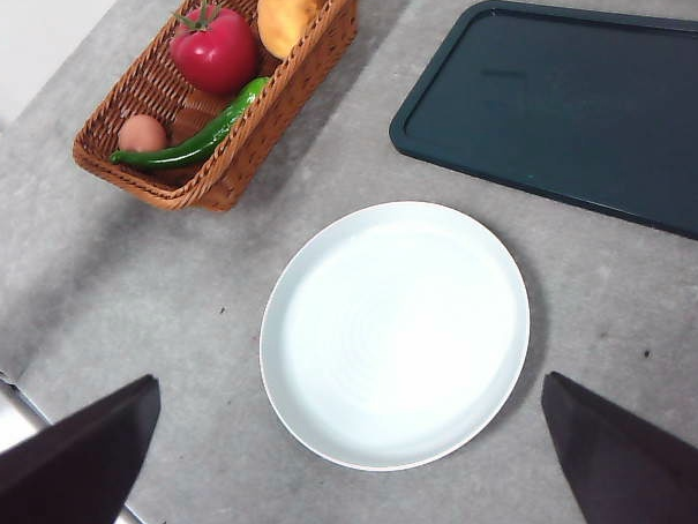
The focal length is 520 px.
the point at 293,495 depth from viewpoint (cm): 33.5
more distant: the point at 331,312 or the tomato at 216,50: tomato at 216,50
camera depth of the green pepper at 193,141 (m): 0.465
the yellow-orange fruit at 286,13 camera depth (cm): 46.2
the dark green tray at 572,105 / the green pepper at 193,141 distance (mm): 313
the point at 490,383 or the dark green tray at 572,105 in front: point at 490,383
